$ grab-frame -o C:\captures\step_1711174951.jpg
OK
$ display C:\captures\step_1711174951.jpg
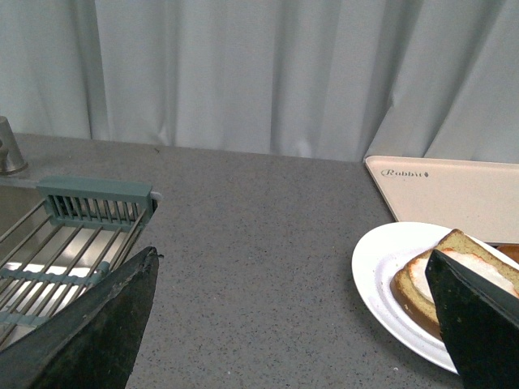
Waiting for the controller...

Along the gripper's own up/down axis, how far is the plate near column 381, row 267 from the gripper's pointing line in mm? I'd say 217 mm down.
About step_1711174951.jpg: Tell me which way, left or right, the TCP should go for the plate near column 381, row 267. The plate near column 381, row 267? right.
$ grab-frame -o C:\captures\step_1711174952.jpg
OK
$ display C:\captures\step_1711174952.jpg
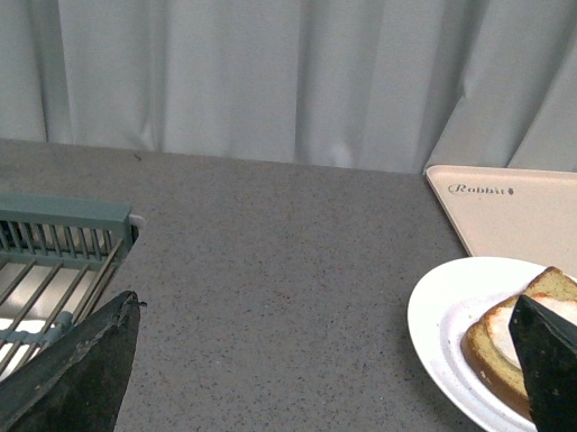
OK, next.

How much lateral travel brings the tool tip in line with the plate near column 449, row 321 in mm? Roughly 148 mm to the right for the plate near column 449, row 321.
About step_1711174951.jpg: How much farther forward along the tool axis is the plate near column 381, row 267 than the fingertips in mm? Around 236 mm to go.
